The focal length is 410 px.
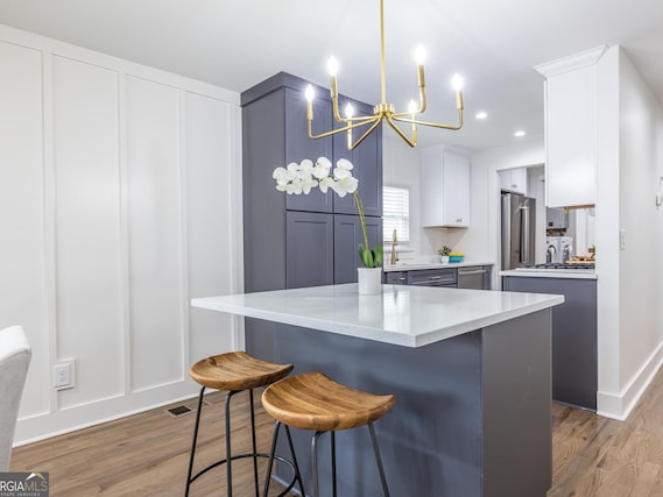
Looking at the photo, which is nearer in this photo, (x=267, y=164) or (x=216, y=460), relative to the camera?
(x=216, y=460)

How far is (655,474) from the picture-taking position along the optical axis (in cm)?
193

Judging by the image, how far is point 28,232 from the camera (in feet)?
8.41

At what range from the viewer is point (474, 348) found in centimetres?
134

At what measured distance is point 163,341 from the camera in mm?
3117

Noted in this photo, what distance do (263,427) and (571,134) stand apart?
287 centimetres

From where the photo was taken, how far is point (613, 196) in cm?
264

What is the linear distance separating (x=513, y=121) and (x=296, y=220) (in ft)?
8.76

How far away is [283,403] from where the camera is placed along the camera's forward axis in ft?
4.19

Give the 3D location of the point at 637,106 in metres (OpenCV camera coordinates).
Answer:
(2.36, -1.09, 3.10)

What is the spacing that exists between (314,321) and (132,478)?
4.93 ft

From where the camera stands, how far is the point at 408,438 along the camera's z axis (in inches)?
59.9

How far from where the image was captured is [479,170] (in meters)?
5.58

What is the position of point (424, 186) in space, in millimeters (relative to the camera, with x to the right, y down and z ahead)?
(1234, -815, 5425)

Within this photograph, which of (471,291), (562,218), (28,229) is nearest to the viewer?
(471,291)

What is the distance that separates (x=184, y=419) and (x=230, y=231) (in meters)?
1.47

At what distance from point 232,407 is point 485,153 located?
448 cm

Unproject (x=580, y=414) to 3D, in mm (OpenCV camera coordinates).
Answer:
(1638, 1094, 2659)

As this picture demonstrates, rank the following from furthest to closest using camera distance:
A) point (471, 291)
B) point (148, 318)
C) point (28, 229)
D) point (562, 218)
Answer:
point (562, 218) > point (148, 318) > point (28, 229) > point (471, 291)

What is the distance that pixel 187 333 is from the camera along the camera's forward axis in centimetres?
323

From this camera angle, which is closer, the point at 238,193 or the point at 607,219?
the point at 607,219

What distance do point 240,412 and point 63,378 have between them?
1.12 m

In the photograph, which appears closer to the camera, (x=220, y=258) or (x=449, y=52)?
(x=449, y=52)
